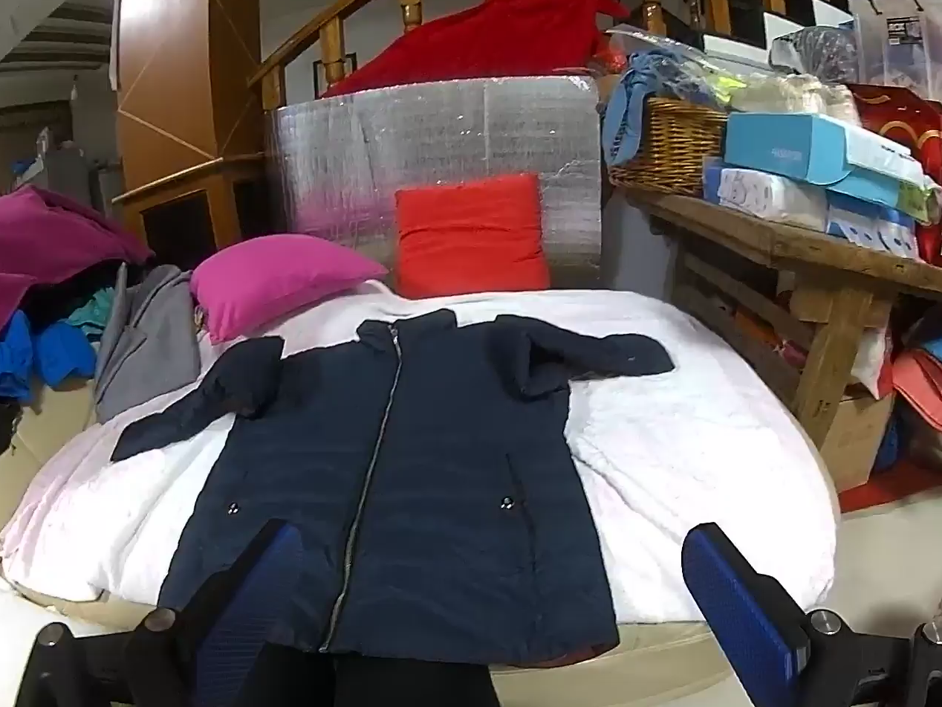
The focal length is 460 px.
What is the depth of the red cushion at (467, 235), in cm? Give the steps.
Physical size ≈ 39.7 cm
Edges: (398, 240), (541, 231)
Size in the image = √((541 − 398)² + (240 − 231)²) = 143 px
Distance from the camera = focal length × physical size ÷ size in the image = 460 × 39.7 ÷ 143 = 127.7 cm
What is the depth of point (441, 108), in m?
1.132
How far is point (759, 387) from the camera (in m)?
0.670
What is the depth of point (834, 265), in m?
0.545
